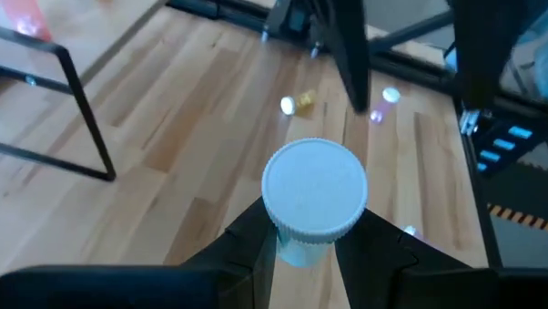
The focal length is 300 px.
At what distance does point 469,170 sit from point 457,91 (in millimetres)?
200

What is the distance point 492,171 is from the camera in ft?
2.315

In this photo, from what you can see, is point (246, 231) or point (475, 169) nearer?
point (246, 231)

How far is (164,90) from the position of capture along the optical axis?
46.4 centimetres

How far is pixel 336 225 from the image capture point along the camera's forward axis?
0.071 m

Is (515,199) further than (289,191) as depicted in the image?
Yes

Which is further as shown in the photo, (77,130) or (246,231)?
(77,130)

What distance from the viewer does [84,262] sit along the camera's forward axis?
11.89 inches

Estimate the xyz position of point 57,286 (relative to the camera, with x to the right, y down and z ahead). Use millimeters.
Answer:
(-25, 15, 34)

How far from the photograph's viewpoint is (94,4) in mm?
316

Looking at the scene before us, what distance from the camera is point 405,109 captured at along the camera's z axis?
0.553 m

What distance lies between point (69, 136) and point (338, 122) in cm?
38.9

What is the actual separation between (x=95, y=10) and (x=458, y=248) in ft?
1.731

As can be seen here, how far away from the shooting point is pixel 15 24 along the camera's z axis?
10.30 inches

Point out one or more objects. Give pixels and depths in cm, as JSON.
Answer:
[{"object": "white cap", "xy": [314, 200], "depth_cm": 7.3}]

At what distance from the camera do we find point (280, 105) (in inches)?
19.45

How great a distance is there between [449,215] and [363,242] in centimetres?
42.7

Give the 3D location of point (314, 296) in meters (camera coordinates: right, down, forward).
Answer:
(0.045, 0.158, 0.324)
